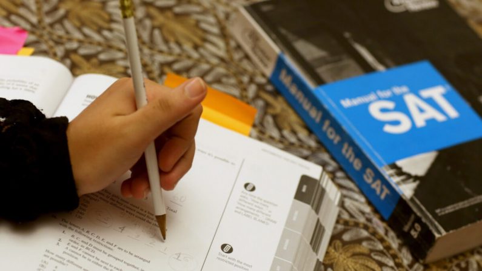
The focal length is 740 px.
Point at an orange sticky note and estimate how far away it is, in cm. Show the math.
Location: (221, 107)
Edges: (167, 77), (251, 124)
Size in pixels = sqrt((251 - 167)**2 + (124 - 77)**2) = 96 px
Actual size ~ 6.8 cm
Distance from the camera = focal length * actual size / size in pixels = 740 * 6.8 / 96 = 52.4 cm
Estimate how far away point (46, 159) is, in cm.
40.5
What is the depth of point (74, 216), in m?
0.435
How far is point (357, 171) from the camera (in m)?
0.516
